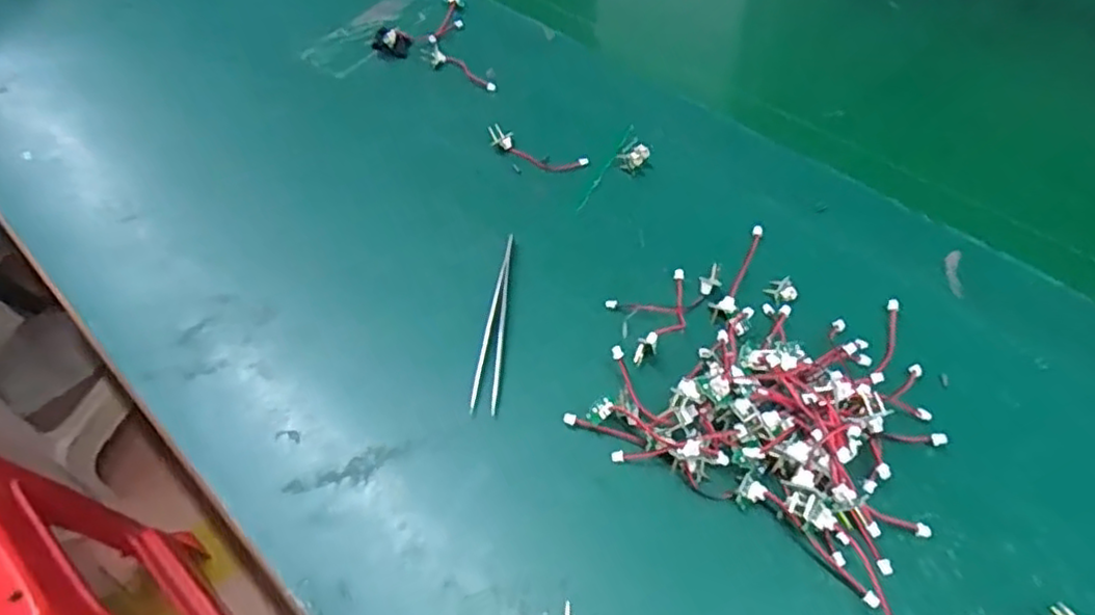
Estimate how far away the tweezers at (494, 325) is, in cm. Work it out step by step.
Edge pixels: (512, 234), (471, 414)
Real span across the view ≈ 9.0 cm
Span in the image = √((512 - 471)² + (414 - 234)²) = 185 px
Focal length ≈ 700 px
Distance from the camera = focal length × real span / span in the image = 700 × 9.0 / 185 = 34.1 cm
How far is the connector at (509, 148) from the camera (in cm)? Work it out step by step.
Edge pixels: (487, 129), (587, 166)
Real span across the view ≈ 6.4 cm
Span in the image = √((587 - 487)² + (166 - 129)²) = 107 px
Distance from the camera = focal length × real span / span in the image = 700 × 6.4 / 107 = 41.9 cm
